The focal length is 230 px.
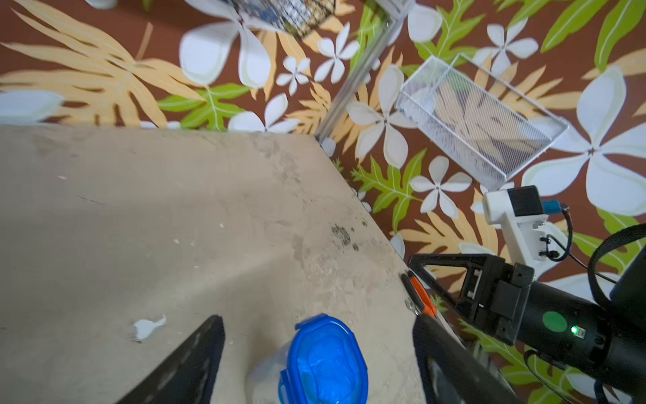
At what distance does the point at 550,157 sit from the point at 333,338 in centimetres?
53.9

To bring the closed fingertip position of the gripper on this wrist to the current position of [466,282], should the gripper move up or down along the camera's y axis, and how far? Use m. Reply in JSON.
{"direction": "down", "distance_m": 0.029}

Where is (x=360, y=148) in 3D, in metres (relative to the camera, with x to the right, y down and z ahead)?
(0.128, -0.157, 0.746)

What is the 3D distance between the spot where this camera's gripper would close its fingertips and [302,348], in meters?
0.134

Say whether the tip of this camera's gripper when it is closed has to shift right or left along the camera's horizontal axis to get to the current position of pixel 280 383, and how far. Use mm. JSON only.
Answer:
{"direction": "left", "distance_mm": 35}

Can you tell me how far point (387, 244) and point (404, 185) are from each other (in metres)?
0.172

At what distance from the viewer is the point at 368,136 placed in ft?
2.365

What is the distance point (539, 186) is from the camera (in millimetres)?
466

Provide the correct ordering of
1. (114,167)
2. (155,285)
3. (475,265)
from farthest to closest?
1. (114,167)
2. (155,285)
3. (475,265)

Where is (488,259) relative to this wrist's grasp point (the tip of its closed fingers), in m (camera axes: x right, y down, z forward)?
(0.164, 0.004, 0.126)

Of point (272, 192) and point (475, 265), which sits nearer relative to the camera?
point (475, 265)

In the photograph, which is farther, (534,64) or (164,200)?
(534,64)

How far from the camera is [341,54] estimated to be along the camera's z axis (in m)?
0.612

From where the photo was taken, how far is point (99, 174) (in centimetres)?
33.8

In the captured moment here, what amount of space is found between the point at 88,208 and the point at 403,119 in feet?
2.222

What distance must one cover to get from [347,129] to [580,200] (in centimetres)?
57.3

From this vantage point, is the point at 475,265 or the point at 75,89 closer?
the point at 475,265

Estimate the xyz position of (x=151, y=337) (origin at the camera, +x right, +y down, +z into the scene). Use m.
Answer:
(-0.199, 0.152, 0.265)

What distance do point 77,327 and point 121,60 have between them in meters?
0.357

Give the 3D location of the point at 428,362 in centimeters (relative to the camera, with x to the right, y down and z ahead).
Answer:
(3.9, 5.6, 8.3)

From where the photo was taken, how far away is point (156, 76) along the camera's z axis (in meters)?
0.400

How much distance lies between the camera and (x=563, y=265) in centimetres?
46.1

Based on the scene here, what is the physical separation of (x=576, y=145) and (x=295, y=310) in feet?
1.928

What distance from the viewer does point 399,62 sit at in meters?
0.622

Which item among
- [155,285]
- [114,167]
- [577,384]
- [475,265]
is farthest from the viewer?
[577,384]

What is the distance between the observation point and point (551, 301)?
0.199 meters

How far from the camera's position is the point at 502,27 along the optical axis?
0.468 m
